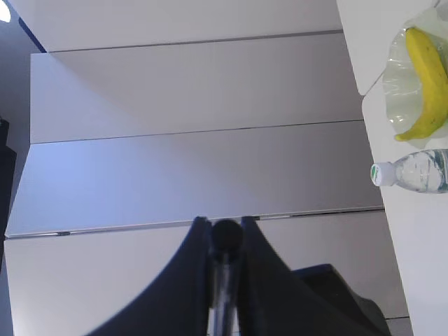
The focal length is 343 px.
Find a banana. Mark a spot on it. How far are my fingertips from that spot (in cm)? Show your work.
Where the fingertips would meet: at (221, 226), depth ≈ 12.1 cm
Banana: at (427, 78), depth ≈ 56.8 cm
Ahead = object depth - fingertip depth = 56.8 - 12.1 = 44.7 cm
Right of the fingertips ≈ 33.3 cm
Down from the fingertips ≈ -15.1 cm
Straight-line distance = √(ahead² + right² + down²) = √(44.7² + 33.3² + (-15.1)²) = 57.7 cm
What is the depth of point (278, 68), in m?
1.529
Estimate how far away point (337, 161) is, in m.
1.394
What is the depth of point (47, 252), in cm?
126.2
